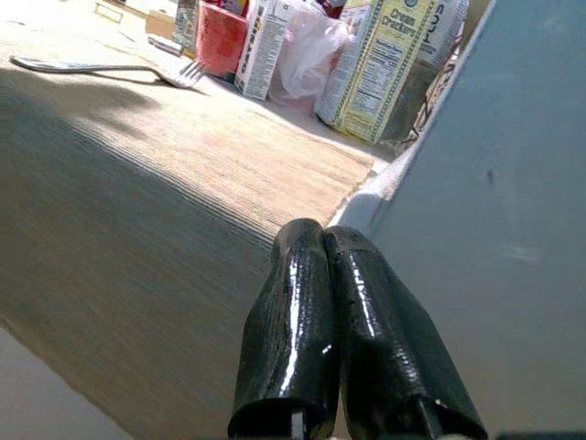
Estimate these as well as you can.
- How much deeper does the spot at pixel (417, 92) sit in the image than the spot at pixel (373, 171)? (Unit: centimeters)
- My estimate is 17.3 centimeters.
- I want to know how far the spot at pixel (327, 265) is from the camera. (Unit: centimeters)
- Around 7.9 centimeters.
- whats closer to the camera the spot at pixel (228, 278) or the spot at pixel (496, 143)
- The spot at pixel (496, 143) sits closer.
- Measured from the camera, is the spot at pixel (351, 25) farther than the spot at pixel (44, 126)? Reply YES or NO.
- YES.
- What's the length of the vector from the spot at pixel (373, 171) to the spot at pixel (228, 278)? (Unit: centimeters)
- Approximately 20.2 centimeters.
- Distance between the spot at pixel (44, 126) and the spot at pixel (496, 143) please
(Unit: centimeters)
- Looks like 20.2 centimeters.
